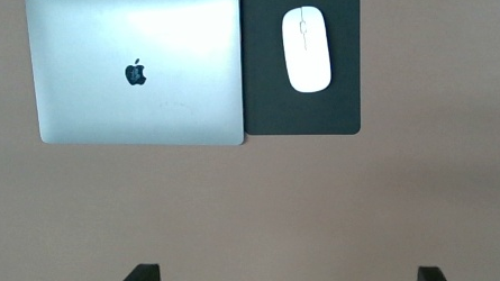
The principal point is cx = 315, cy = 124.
Prompt: Report the vector from the camera to the mouse as three numbers in centimetres, with axes x right, y up, z backward.
Response: (-1.6, 13.2, -57.2)

Prompt: so where's the silver laptop relative to the camera? x, y, z please, in centimetres, axes x right, y up, z backward.
Response: (-25.1, 7.8, -60.7)

